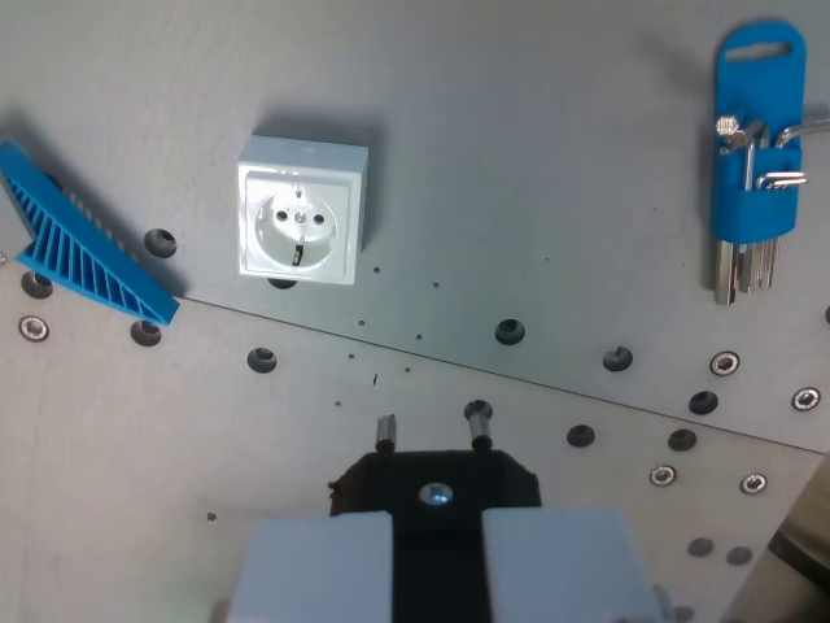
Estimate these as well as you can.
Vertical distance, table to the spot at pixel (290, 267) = 5 cm
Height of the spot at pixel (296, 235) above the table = 3 cm
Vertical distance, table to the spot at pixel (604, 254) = 0 cm
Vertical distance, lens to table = 42 cm
